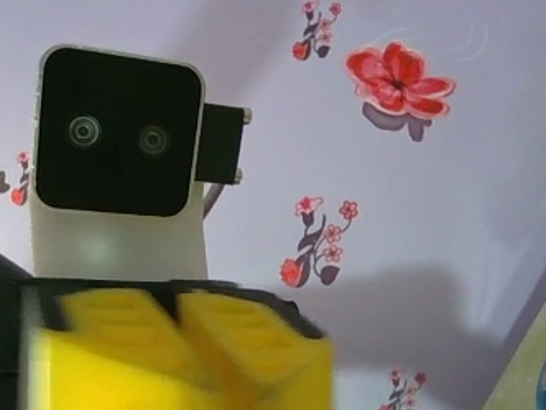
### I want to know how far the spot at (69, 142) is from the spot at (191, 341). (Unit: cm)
around 6.5 centimeters

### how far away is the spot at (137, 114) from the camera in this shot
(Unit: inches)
around 6.5 inches

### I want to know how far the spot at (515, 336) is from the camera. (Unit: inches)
around 27.8 inches

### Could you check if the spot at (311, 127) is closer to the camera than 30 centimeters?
no

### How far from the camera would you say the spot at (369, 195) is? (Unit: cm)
around 70.6 centimeters

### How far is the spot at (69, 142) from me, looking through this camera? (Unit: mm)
around 161 millimeters

